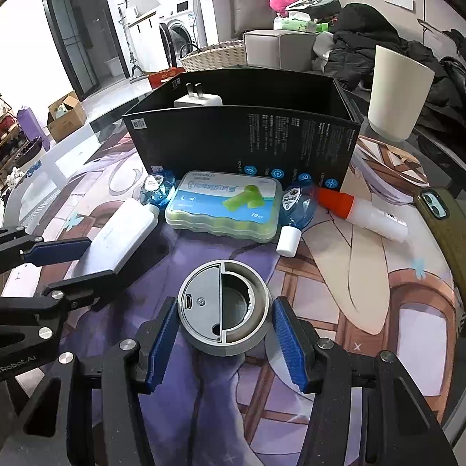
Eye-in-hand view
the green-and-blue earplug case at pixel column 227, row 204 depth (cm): 14.7
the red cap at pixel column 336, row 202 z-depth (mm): 143
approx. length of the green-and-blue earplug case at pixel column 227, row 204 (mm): 77
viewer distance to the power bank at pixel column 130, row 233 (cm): 14.5
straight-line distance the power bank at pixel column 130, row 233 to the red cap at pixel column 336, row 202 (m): 0.150
